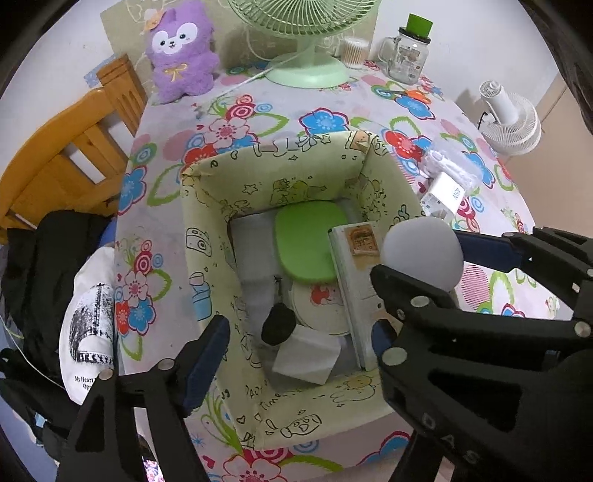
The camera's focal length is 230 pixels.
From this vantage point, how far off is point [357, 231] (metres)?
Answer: ~0.180 metres.
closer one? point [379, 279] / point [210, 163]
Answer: Point [379, 279].
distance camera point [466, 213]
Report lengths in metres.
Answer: ~0.259 metres.
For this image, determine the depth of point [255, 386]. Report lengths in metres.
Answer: ~0.137 metres.
